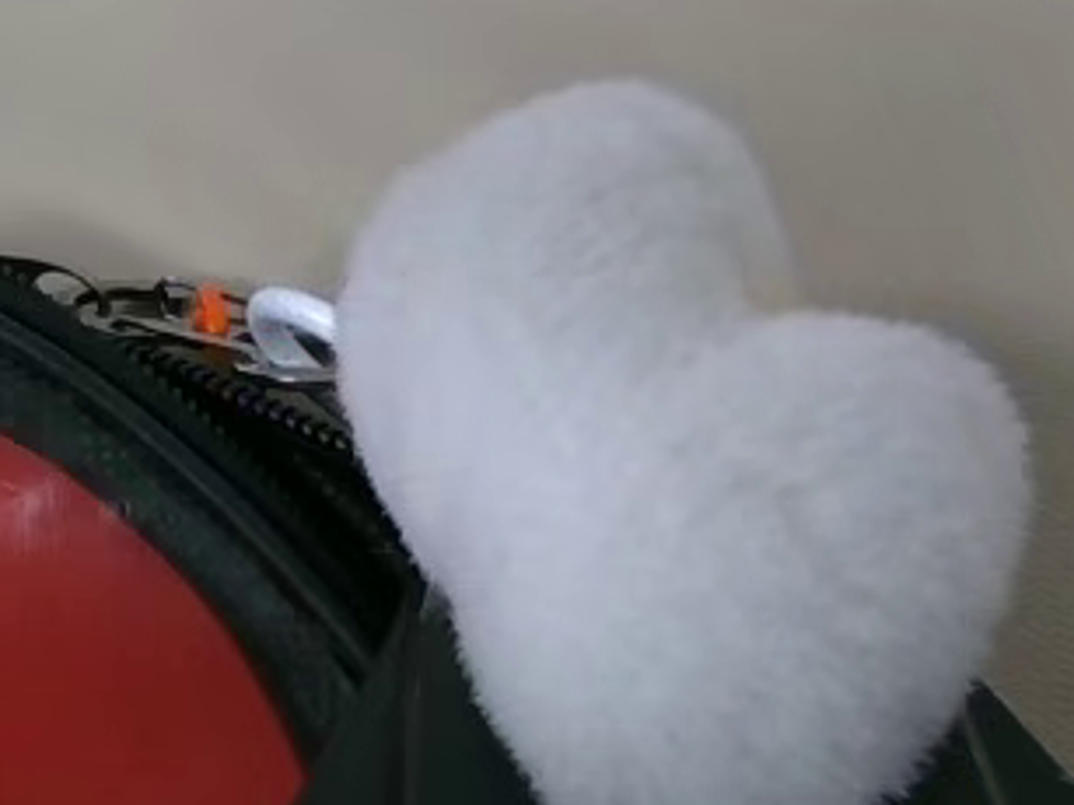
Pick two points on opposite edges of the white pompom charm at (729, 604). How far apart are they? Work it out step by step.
Real size ≈ 2.8 cm
Endpoints: (478, 693), (1033, 499)
Size in pixels = √((1033 − 478)² + (693 − 499)²) = 588 px
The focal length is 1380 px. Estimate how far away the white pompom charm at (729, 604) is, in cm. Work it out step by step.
Depth = focal length × real size / size in pixels = 1380 × 2.8 / 588 = 6.6 cm
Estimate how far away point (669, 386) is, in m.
0.064
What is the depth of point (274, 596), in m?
0.109
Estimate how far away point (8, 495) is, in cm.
11.9
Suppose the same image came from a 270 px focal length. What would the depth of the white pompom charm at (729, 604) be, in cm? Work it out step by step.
Depth = focal length × real size / size in pixels = 270 × 2.8 / 588 = 1.3 cm
